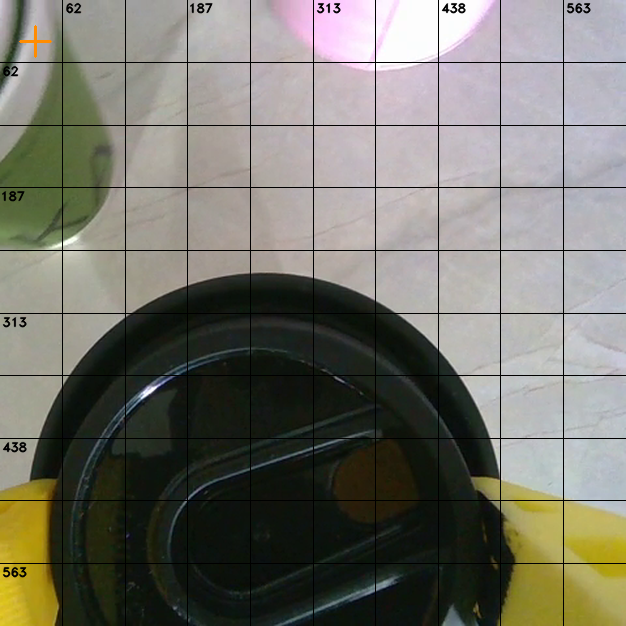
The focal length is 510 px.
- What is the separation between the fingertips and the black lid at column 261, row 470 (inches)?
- I estimate 0.5 in.
